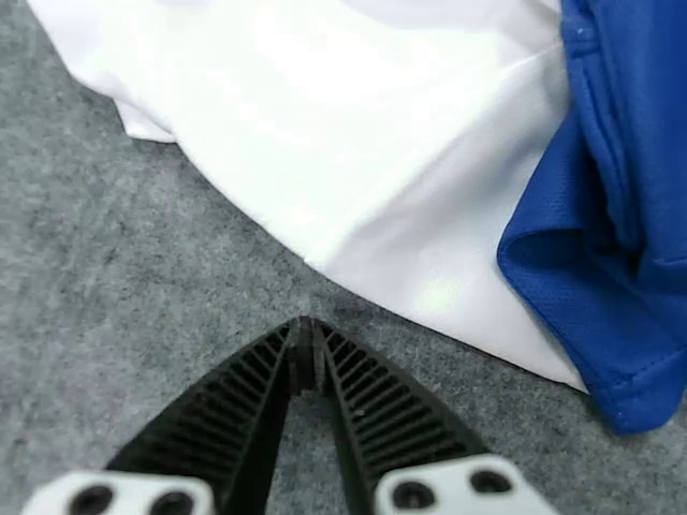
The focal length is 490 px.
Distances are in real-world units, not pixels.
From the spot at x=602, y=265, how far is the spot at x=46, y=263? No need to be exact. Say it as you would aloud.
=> one hundred sixty millimetres
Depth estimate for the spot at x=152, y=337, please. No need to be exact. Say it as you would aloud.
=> one hundred forty-one millimetres
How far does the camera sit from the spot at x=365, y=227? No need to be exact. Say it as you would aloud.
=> one hundred thirty-eight millimetres
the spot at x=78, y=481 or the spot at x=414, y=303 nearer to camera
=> the spot at x=78, y=481
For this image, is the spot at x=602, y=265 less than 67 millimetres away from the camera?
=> no
